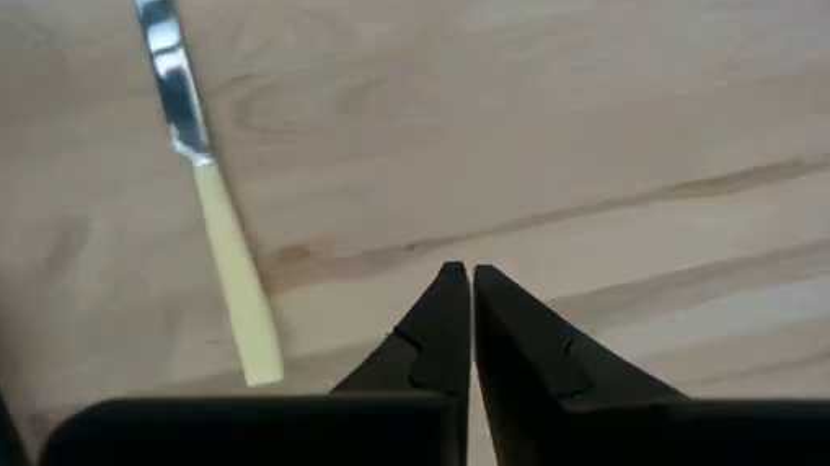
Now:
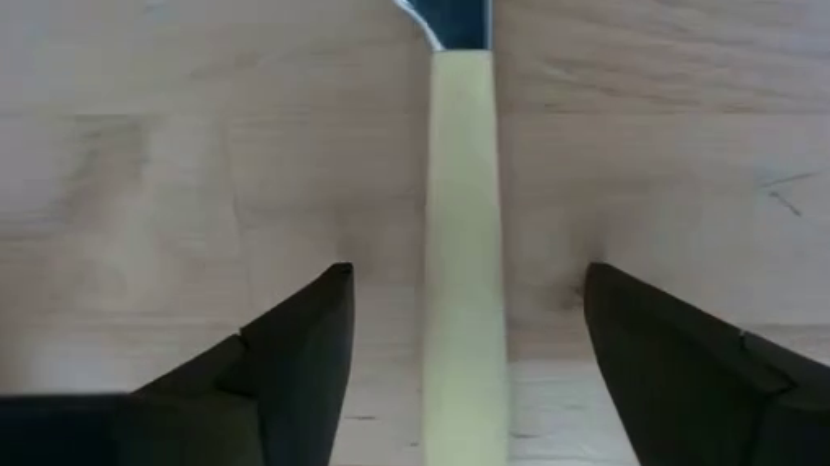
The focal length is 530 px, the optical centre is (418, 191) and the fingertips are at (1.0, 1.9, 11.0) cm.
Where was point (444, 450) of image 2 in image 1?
[244, 339]
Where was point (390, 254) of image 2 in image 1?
[200, 257]
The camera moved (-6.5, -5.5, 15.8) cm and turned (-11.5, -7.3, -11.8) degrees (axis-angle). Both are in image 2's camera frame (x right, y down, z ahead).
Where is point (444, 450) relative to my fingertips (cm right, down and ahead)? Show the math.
Same point in image 1: (244, 339)
Lens distortion: small
With the camera's turn undone = (244, 339) rotated by (11.5, 7.3, 11.8) degrees = (306, 197)
Shift in y = 197 - 450 = -253 px
Pixels from centre = 197 - 191 = 6 px
Depth = (focal length * move down - pixels from centre * move ahead) / shift = (530 * (-5.5) - 6 * 15.8) / (-253) = (-2915 - 94.8) / (-253) = -3009.8 / (-253) = 11.9 cm
Right of the camera = (x - centre x) * depth / focal length = (444 - 418) * 11.9 / 530 = 0.6 cm
Down from the camera = (y - centre y) * depth / focal length = (450 - 191) * 11.9 / 530 = 5.8 cm
From the fingertips = (right, down, depth) - fingertips = (0.6, 5.8, 11.9) - (1.0, 1.9, 11.0) = (-0.4, 3.9, 0.9) cm
Is that point where the fingertips would close? no
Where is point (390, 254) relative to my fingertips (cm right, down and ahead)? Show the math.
Same point in image 1: (200, 257)
Lens distortion: small
With the camera's turn undone = (200, 257) rotated by (11.5, 7.3, 11.8) degrees = (277, 113)
Shift in y = 113 - 254 = -141 px
Pixels from centre = 113 - 191 = -78 px
Depth = (focal length * move down - pixels from centre * move ahead) / shift = (530 * (-5.5) - (-78) * 15.8) / (-141) = (-2915 - (-1232.4)) / (-141) = -1682.6 / (-141) = 11.9 cm
Right of the camera = (x - centre x) * depth / focal length = (390 - 418) * 11.9 / 530 = -0.6 cm
Down from the camera = (y - centre y) * depth / focal length = (254 - 191) * 11.9 / 530 = 1.4 cm
From the fingertips = (right, down, depth) - fingertips = (-0.6, 1.4, 11.9) - (1.0, 1.9, 11.0) = (-1.6, -0.5, 0.9) cm
Is that point where the fingertips would close? maybe
